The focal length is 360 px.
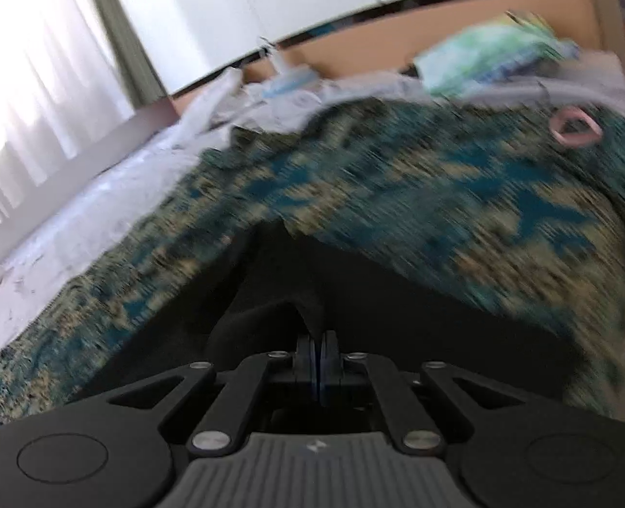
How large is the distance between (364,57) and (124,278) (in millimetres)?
676

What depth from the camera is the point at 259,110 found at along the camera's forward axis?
0.773m

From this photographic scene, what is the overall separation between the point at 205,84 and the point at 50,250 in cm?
83.2

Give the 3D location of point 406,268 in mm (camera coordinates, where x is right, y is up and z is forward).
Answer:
(57, -9, 215)

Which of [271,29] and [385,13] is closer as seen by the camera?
[385,13]

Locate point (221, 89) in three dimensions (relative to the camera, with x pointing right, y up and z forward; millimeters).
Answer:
(-269, 481, 964)

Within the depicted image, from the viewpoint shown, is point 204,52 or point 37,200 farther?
point 37,200

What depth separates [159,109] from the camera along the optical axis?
1569 millimetres

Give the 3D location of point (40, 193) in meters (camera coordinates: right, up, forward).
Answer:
(-1.231, 0.272, 1.290)

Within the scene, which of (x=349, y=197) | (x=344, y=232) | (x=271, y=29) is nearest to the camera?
(x=344, y=232)

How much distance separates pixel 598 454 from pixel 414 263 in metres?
0.177

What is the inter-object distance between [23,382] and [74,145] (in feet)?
4.696

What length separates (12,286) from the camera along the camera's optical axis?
75.3 centimetres

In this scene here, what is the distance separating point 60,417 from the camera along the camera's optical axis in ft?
0.179

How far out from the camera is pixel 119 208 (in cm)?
71.2

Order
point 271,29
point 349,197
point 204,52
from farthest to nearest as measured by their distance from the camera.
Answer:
point 204,52
point 271,29
point 349,197

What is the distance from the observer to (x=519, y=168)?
23.6cm

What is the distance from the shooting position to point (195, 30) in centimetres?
103.2

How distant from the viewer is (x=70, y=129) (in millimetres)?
1336

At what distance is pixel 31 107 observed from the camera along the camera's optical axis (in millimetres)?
1179

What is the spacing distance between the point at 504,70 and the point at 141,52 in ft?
5.255

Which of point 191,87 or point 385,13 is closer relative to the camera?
point 385,13

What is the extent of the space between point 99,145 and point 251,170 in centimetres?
141.2
